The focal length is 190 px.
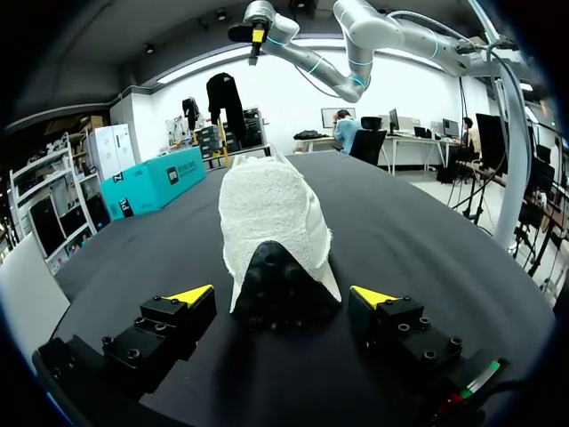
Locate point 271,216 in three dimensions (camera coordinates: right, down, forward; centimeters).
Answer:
(-0.6, -0.1, 10.3)

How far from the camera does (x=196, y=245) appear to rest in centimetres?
26.3

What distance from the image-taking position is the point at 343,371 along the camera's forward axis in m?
0.087

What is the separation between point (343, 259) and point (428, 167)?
441.8 centimetres

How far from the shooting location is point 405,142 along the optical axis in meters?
2.894

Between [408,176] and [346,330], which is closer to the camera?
[346,330]

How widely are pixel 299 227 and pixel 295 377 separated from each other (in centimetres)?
10.0

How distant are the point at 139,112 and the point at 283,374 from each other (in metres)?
4.155

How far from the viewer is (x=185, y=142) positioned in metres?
3.029

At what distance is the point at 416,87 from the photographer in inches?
94.70

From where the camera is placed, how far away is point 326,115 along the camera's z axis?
2.766 metres

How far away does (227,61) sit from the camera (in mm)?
2414

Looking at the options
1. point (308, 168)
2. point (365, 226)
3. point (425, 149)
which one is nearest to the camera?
point (365, 226)

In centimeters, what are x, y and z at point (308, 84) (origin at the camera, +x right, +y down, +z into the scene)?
(43.2, -230.8, 261.7)

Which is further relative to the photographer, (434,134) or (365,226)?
(434,134)

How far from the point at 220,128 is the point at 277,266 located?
2.561 meters

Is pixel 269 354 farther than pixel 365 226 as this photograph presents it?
No

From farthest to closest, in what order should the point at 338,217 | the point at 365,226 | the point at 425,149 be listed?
1. the point at 425,149
2. the point at 338,217
3. the point at 365,226

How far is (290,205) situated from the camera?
0.103 metres

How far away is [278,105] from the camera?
279.6 centimetres

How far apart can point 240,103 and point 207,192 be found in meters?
2.063

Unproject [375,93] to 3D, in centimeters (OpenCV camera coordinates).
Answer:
(170.9, -229.3, 259.5)

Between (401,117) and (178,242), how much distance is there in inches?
157.06
